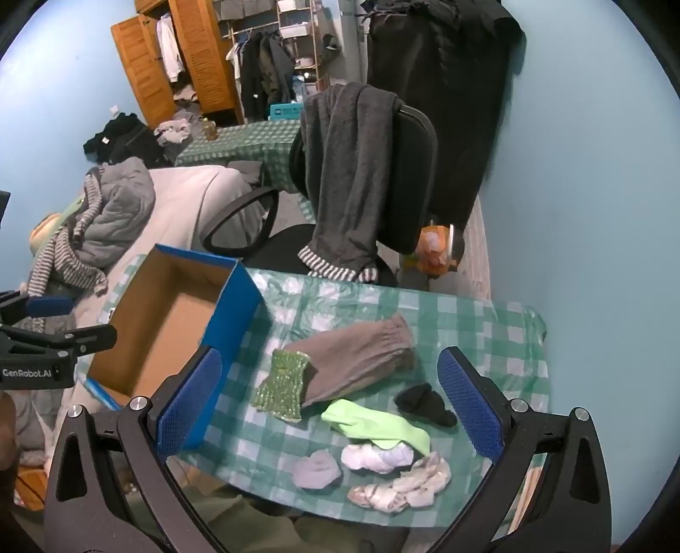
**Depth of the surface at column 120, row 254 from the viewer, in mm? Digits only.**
961

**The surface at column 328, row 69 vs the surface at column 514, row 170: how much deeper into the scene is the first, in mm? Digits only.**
1258

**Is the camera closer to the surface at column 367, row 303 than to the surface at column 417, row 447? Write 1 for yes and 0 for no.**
0

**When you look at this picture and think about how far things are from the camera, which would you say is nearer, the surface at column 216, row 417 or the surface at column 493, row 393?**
surface at column 493, row 393

